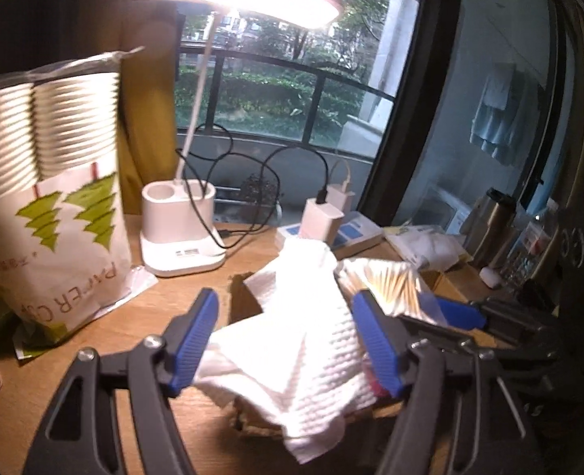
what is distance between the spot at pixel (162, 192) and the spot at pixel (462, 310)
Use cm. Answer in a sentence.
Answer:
distance from the spot at pixel (162, 192) to the spot at pixel (462, 310) is roughly 32.0 cm
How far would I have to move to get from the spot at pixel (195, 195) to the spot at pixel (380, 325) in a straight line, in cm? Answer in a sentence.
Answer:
The segment joining the spot at pixel (195, 195) and the spot at pixel (380, 325) has a length of 25.1 cm.
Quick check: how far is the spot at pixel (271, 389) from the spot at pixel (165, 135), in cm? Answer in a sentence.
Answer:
The spot at pixel (271, 389) and the spot at pixel (165, 135) sit about 27.7 cm from each other.
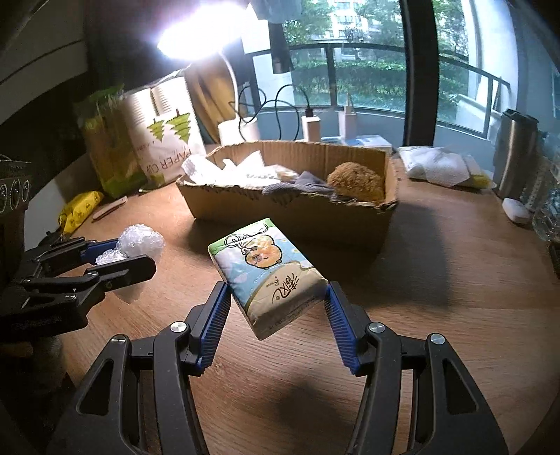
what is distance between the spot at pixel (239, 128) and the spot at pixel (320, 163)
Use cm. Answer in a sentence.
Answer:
distance from the spot at pixel (239, 128) to the spot at pixel (320, 163) is roughly 22.1 cm
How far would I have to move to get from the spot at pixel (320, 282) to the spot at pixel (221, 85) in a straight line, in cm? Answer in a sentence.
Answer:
The segment joining the spot at pixel (320, 282) and the spot at pixel (221, 85) has a length of 48.7 cm.
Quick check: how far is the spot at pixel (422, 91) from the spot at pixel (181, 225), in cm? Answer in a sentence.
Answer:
The spot at pixel (422, 91) and the spot at pixel (181, 225) sit about 55.6 cm from each other.
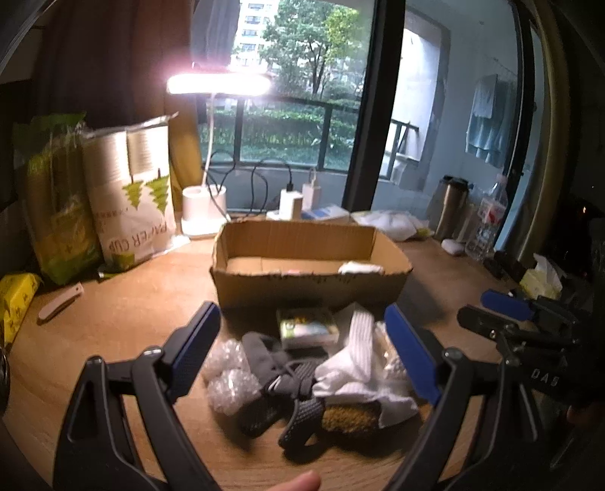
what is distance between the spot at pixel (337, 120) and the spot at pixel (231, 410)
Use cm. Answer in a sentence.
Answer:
distance from the spot at pixel (337, 120) to the spot at pixel (231, 410) is roughly 67.3 cm
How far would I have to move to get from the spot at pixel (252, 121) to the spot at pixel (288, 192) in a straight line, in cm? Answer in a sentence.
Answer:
The segment joining the spot at pixel (252, 121) and the spot at pixel (288, 192) has a length of 26.4 cm.
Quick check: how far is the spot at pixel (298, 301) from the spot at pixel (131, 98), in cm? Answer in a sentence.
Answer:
The spot at pixel (298, 301) and the spot at pixel (131, 98) sit about 46.3 cm from each other.
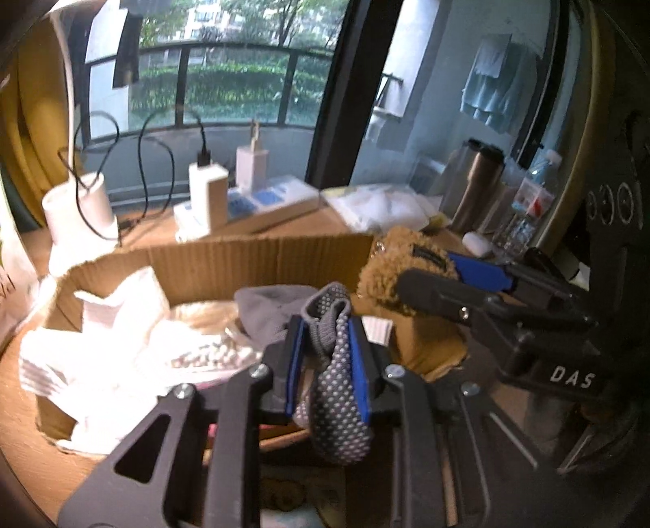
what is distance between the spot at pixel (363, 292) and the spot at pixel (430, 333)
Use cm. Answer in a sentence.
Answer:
distance from the spot at pixel (363, 292) to the spot at pixel (430, 333) is roughly 4.6 cm
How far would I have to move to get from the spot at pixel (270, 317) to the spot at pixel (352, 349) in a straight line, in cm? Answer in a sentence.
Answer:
The segment joining the spot at pixel (270, 317) and the spot at pixel (352, 349) has a length of 6.3 cm.
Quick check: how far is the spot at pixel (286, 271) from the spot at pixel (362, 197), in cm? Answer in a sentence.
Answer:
The spot at pixel (286, 271) and the spot at pixel (362, 197) sit about 20.4 cm from each other.
